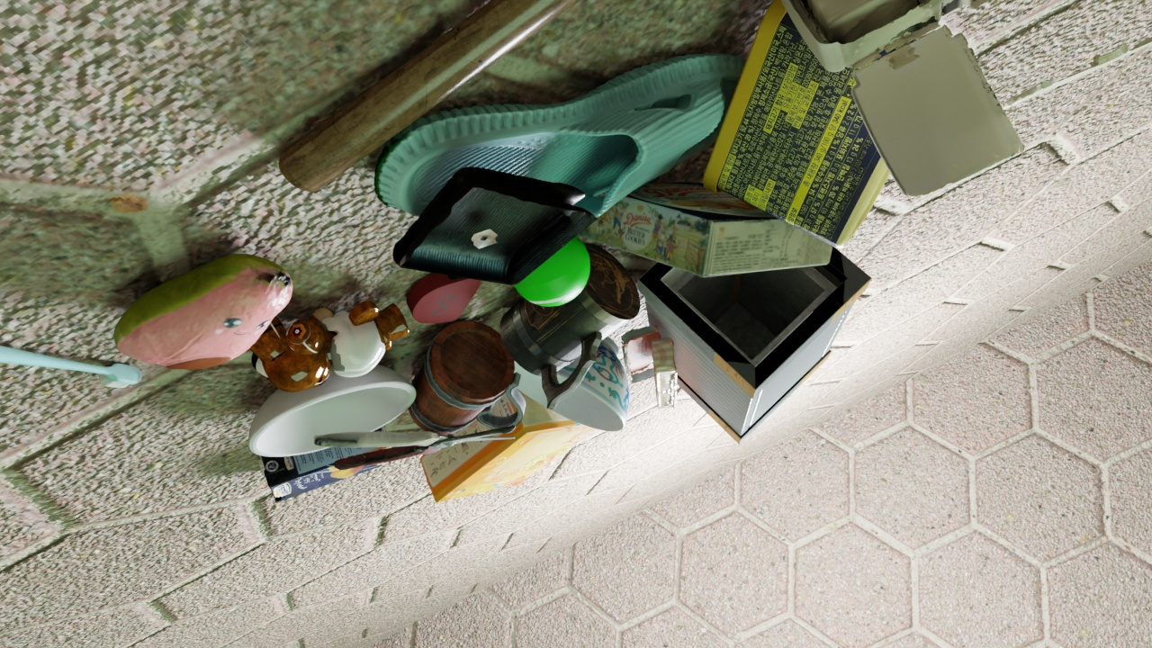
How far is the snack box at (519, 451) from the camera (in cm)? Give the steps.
Endpoints: (433, 498), (568, 419)
Real size ≈ 19.1 cm
Size in pixels = √((568 - 433)² + (498 - 419)²) = 156 px
Focal length ≈ 830 px
Distance = focal length · real size / size in pixels = 830 · 19.1 / 156 = 101.6 cm
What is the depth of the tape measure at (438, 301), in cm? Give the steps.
Endpoints: (406, 293), (476, 292)
Real size ≈ 5.7 cm
Size in pixels = √((476 - 406)² + (293 - 292)²) = 70 px
Distance = focal length · real size / size in pixels = 830 · 5.7 / 70 = 67.6 cm
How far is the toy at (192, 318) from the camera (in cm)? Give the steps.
Endpoints: (126, 355), (288, 274)
Real size ≈ 11.6 cm
Size in pixels = √((288 - 126)² + (355 - 274)²) = 181 px
Distance = focal length · real size / size in pixels = 830 · 11.6 / 181 = 53.2 cm
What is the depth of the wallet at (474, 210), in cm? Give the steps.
Endpoints: (394, 258), (594, 216)
Real size ≈ 13.0 cm
Size in pixels = √((594 - 394)² + (258 - 216)²) = 204 px
Distance = focal length · real size / size in pixels = 830 · 13.0 / 204 = 52.9 cm
